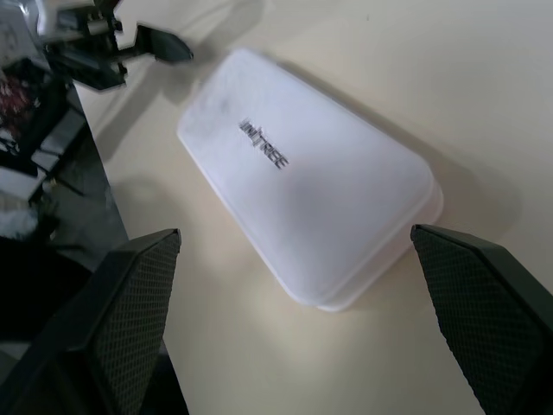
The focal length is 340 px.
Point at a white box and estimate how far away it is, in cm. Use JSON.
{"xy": [325, 194], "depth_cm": 15.1}
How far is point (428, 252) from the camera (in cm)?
9.4
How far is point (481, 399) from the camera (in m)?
0.069
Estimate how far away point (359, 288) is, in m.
0.141
